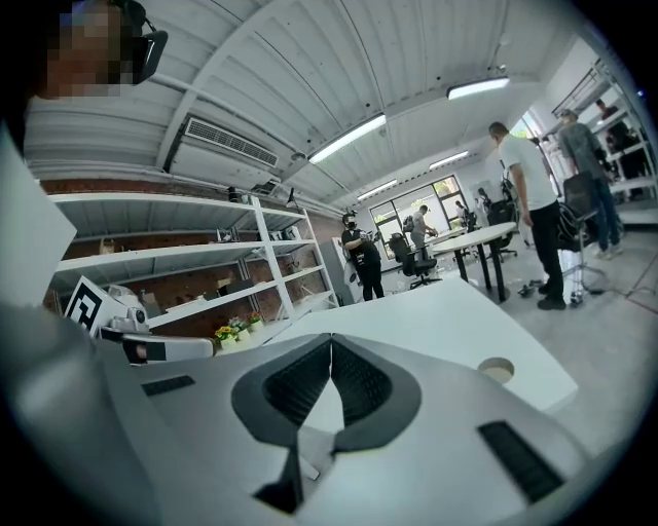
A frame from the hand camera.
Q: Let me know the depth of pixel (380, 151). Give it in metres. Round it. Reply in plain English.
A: Pixel (380, 151) sits about 2.8 m away.
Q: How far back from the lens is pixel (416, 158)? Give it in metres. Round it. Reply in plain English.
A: The camera is 3.2 m from pixel (416, 158).
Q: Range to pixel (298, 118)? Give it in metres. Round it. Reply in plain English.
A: 1.6 m or so.
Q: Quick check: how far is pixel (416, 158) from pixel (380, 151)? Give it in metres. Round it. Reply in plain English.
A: Approximately 1.1 m.
